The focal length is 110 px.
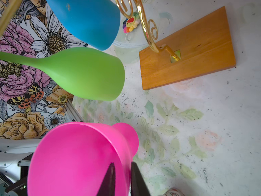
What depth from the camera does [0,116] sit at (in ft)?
1.702

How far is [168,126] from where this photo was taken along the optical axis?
32.7cm

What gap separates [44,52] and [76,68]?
0.560 meters

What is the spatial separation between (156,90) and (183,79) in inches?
3.21

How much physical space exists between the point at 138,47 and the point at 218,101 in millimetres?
279

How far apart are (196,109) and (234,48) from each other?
139 millimetres

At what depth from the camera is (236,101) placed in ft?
0.818

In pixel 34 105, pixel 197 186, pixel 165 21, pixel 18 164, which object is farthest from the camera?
pixel 34 105

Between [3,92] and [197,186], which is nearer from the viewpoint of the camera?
[197,186]

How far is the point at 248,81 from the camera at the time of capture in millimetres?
242

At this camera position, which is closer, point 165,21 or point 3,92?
point 165,21

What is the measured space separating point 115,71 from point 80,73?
0.057 meters

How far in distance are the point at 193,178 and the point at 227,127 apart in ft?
0.458

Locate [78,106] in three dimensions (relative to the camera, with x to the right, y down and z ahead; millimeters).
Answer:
(-305, 48, 642)

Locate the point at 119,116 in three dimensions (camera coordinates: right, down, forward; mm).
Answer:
(-46, 68, 444)

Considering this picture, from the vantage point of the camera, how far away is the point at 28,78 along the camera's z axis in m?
0.538

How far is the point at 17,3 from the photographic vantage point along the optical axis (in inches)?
2.84

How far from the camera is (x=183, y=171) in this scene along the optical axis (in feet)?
0.968

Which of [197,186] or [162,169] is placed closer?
[197,186]

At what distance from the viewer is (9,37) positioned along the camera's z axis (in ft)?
1.452

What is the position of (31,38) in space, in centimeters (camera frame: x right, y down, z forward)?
(-44.7, -24.8, 49.0)

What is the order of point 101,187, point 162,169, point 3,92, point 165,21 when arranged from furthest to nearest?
point 3,92 → point 165,21 → point 162,169 → point 101,187

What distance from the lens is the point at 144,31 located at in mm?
187
